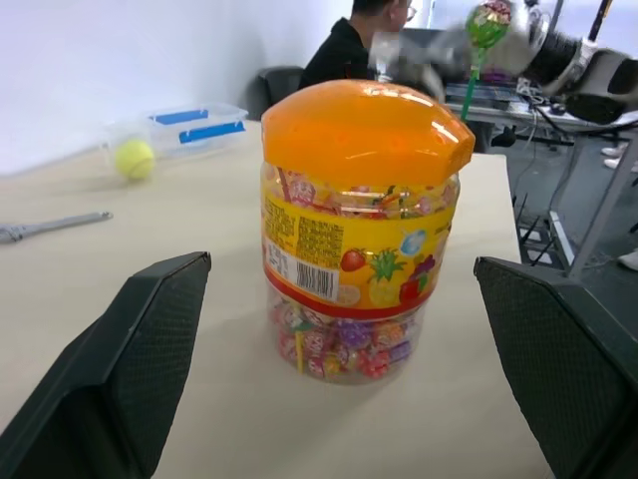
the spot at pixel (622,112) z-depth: 39.2 cm.
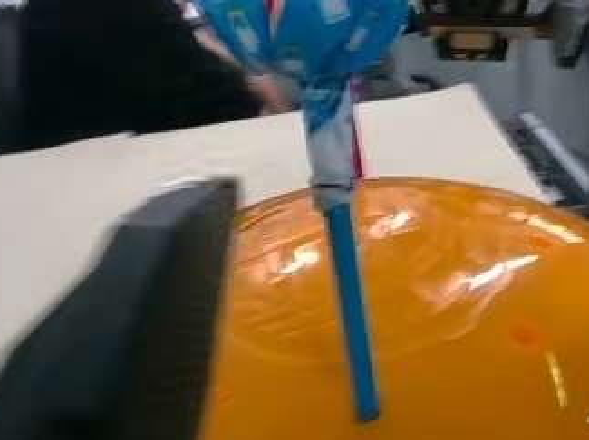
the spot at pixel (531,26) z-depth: 36.2 cm.
